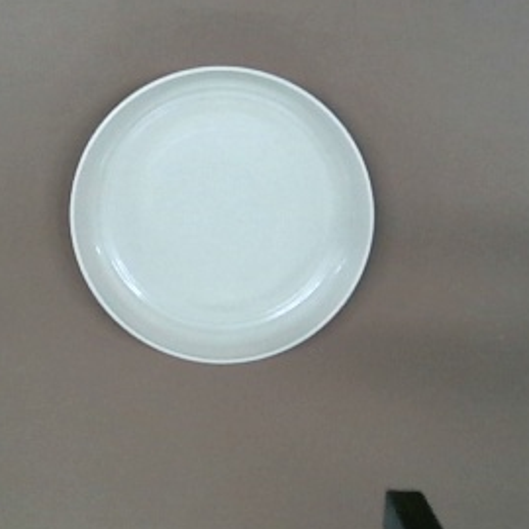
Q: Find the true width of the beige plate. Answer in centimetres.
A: 20.0 cm
